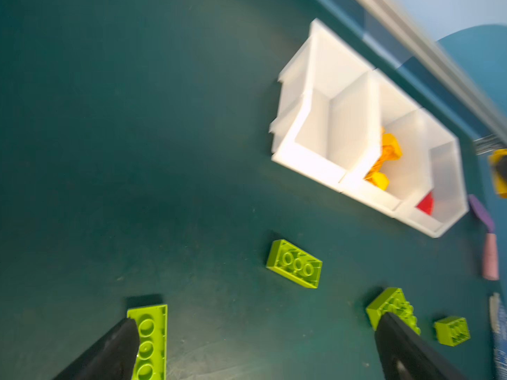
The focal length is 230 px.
In the photo, the small lime-green plastic brick at column 291, row 262 appears, relative to the green brick at column 452, row 329, more to the left.
Toward the green brick at column 452, row 329, the small lime-green plastic brick at column 291, row 262 must move in the image in this vertical direction: down.
toward the green brick at column 452, row 329, the camera-relative depth direction for the small lime-green plastic brick at column 291, row 262: farther
